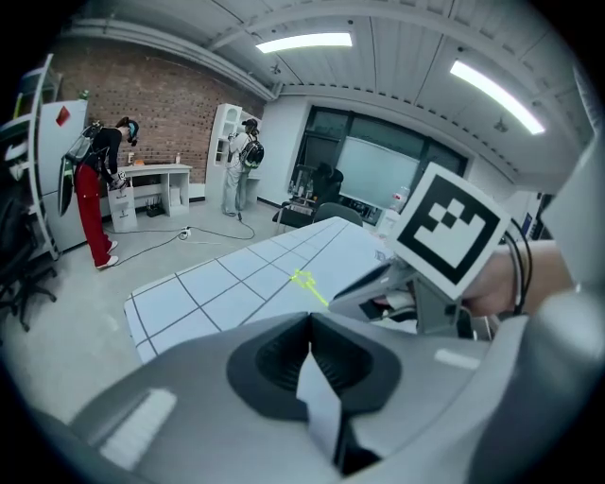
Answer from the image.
[request] Could you estimate how far pixel (208,136) is from the camera (centimetres)? Tell me briefly.
[reply] Estimated at 199 cm.
[request] Need the farther of pixel (290,248) and pixel (283,111) from the camera. Tell me briefly.
[reply] It would be pixel (283,111).
[request] Depth ordering question: pixel (285,156) in front of pixel (293,242) relative to the camera?
[reply] No
